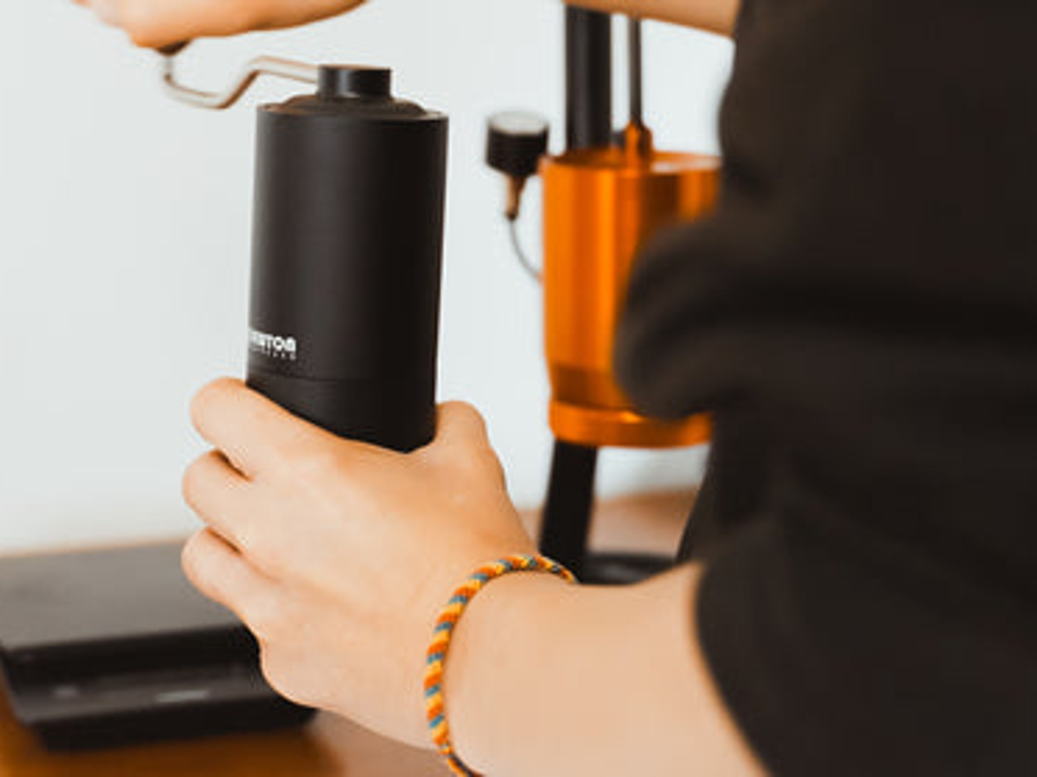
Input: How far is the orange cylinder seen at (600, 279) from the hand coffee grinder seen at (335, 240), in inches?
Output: Best guess: 9.3 in.
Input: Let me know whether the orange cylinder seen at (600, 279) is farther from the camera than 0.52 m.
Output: yes
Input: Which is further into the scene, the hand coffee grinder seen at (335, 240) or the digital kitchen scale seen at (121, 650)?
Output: That would be the digital kitchen scale.
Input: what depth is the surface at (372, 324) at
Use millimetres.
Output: 677 mm.
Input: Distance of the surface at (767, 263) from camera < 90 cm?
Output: yes
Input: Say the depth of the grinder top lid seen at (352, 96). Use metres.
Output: About 0.680 m from the camera.
